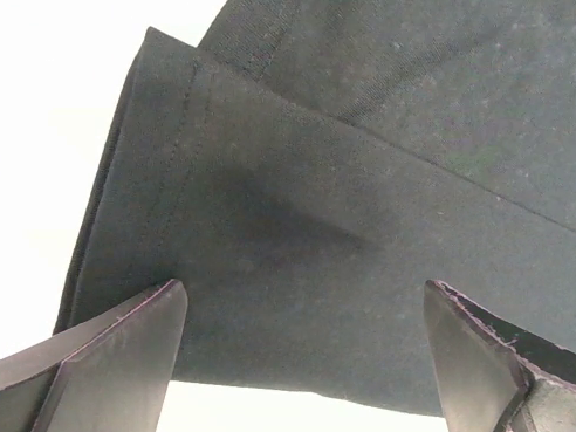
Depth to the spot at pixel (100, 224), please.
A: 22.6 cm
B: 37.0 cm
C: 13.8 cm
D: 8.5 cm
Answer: C
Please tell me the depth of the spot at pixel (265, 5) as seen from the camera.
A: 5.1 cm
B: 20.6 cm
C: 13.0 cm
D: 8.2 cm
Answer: C
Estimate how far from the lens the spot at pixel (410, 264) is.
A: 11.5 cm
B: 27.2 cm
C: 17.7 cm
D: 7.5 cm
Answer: C
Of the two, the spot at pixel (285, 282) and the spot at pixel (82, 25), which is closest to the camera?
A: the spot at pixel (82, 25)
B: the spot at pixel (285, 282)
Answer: A
